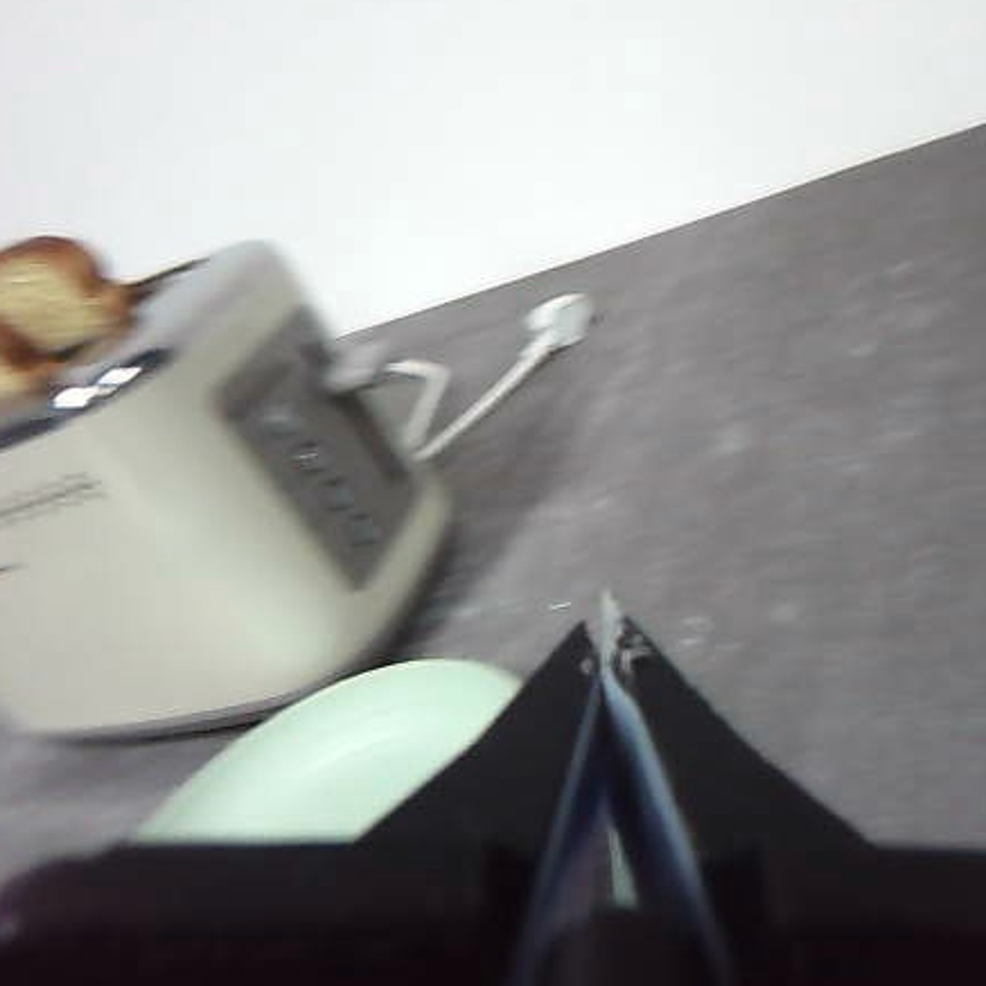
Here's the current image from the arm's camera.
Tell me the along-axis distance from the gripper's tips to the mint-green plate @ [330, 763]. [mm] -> 230 mm.
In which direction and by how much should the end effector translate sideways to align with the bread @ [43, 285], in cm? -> Left: 23.0 cm.
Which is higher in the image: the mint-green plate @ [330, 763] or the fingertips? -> The fingertips.
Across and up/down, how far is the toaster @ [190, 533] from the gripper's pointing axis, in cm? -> Left: 16.3 cm, then down: 10.4 cm.
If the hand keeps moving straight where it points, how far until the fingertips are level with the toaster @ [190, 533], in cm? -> 24.8 cm.
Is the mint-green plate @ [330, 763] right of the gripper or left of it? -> Left.
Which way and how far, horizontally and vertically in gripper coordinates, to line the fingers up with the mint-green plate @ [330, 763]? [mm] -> Left: 113 mm, then down: 200 mm.
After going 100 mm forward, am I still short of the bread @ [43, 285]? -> Yes.
